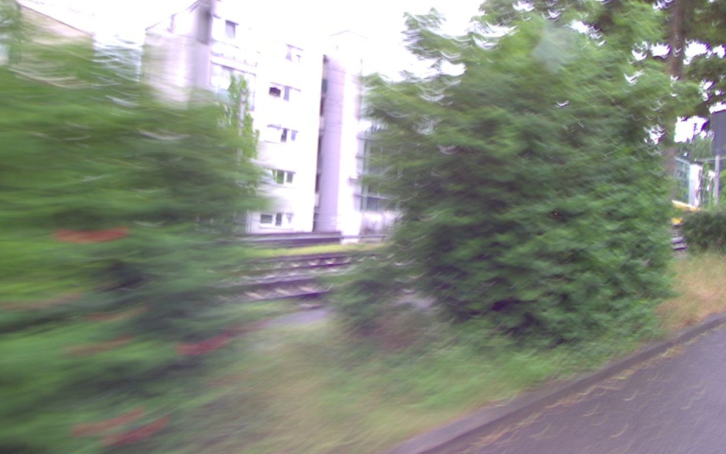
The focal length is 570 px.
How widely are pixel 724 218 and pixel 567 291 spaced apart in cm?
774

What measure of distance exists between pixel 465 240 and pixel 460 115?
1062 millimetres

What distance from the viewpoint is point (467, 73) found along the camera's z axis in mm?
5029

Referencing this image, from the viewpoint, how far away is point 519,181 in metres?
5.01

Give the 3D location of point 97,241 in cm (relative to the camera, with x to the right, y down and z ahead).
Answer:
(-127, 7, 265)

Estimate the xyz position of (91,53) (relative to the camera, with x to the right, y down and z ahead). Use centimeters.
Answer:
(-144, -89, 290)

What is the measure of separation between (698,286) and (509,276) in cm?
458

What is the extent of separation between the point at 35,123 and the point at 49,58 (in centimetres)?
36

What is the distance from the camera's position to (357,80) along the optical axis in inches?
233

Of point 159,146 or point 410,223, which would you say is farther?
point 410,223

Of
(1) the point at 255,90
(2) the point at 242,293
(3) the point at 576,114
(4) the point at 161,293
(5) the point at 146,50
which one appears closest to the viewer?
(5) the point at 146,50

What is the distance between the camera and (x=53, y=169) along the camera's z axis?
256 cm

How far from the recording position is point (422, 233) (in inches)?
205

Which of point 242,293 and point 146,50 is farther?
point 242,293

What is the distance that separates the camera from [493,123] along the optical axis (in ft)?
17.1

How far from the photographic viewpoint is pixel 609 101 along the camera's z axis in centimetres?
578

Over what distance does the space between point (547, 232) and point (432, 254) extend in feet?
3.31

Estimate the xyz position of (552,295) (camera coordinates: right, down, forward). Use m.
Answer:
(2.09, 0.72, 6.60)

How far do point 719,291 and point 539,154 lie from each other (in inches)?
214

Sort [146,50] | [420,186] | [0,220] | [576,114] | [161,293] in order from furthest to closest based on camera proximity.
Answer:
[161,293], [420,186], [576,114], [146,50], [0,220]

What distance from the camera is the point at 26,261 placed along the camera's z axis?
2.33m

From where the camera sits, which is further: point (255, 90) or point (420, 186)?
point (255, 90)

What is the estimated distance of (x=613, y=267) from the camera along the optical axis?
5.97 m
